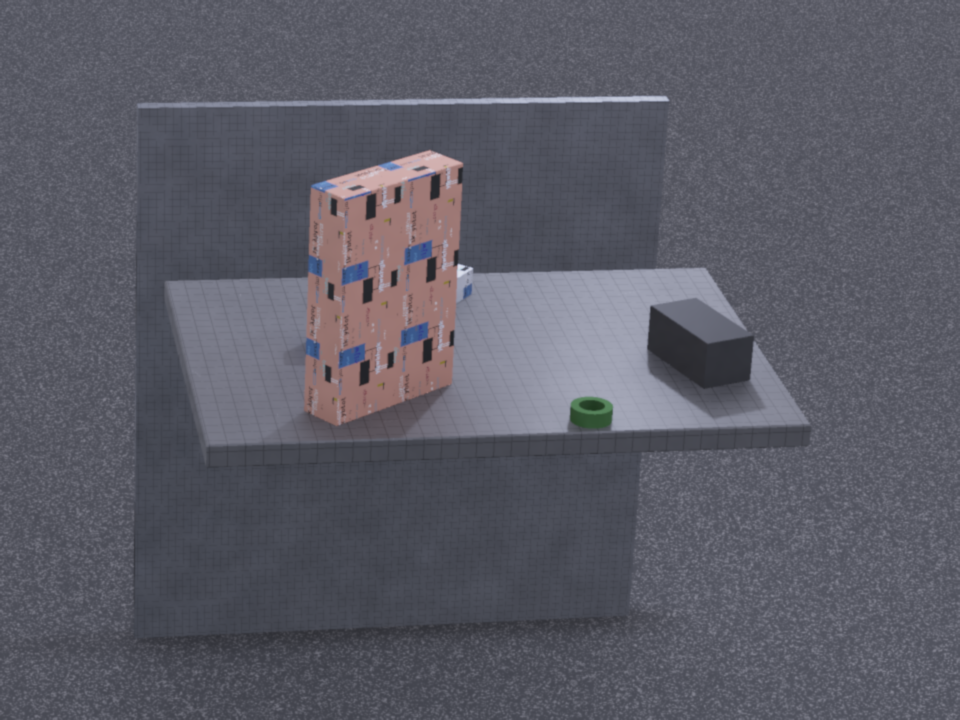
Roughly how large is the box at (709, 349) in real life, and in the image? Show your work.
True size ≈ 15.6 cm
Opposite edges: (650, 310), (750, 376)
Size in pixels = √((750 − 650)² + (376 − 310)²) = 120 px
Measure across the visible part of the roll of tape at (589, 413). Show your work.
True size ≈ 5.0 cm
Opposite edges: (570, 413), (612, 413)
Size in pixels = 612 − 570 = 42 px
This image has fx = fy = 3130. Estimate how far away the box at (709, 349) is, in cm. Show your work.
Distance = focal length × true size / size in pixels = 3130 × 15.6 / 120 = 406.9 cm
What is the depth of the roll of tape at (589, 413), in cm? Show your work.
Distance = focal length × true size / size in pixels = 3130 × 5.0 / 42 = 372.6 cm
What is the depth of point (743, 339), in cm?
387.7
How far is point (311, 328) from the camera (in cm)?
370.6
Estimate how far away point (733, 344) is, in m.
3.872
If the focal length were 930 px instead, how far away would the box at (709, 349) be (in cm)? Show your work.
Distance = focal length × true size / size in pixels = 930 × 15.6 / 120 = 120.9 cm
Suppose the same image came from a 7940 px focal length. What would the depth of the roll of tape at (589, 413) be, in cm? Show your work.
Distance = focal length × true size / size in pixels = 7940 × 5.0 / 42 = 945.2 cm
